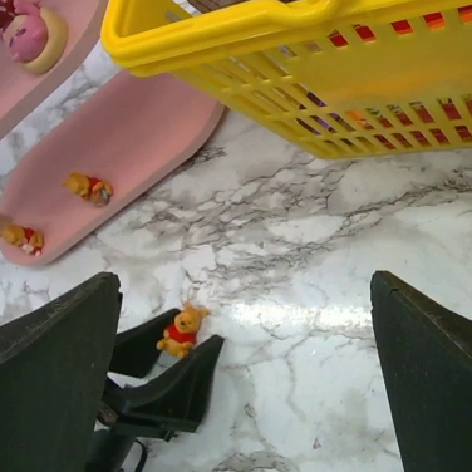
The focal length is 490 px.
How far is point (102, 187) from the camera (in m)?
0.56
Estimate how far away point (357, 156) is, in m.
0.44
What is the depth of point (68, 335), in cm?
10.9
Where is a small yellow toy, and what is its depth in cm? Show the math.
Location: (97, 190)
Opposite edges: (68, 176), (110, 198)
Apparent size = sqrt((110 - 68)**2 + (198 - 176)**2) = 47 px
Real size ~ 5.2 cm
Depth = focal length * real size / apparent size = 490 * 5.2 / 47 = 54.2 cm
